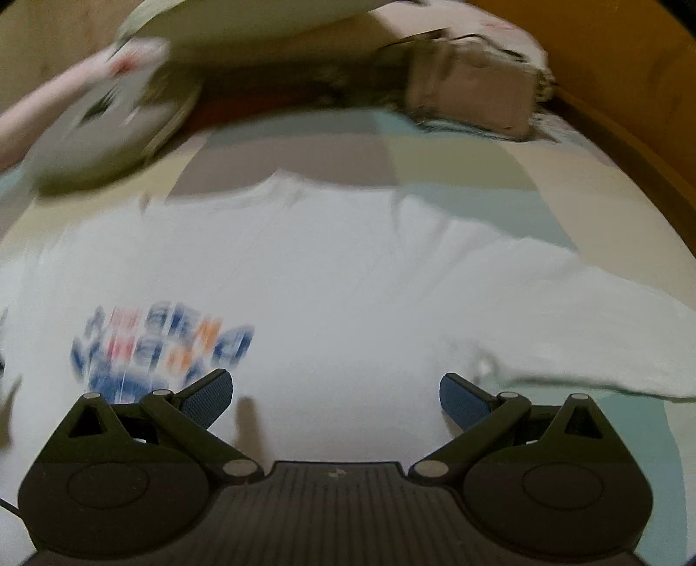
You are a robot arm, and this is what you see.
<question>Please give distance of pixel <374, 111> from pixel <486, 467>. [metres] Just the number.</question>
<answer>0.48</answer>
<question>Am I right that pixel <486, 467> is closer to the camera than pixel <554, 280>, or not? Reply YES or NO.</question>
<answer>YES.</answer>
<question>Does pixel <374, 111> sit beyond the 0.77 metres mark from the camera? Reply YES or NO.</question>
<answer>NO.</answer>
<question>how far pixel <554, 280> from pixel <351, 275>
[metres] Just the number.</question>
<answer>0.16</answer>
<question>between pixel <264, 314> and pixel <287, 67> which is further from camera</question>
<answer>pixel <287, 67></answer>
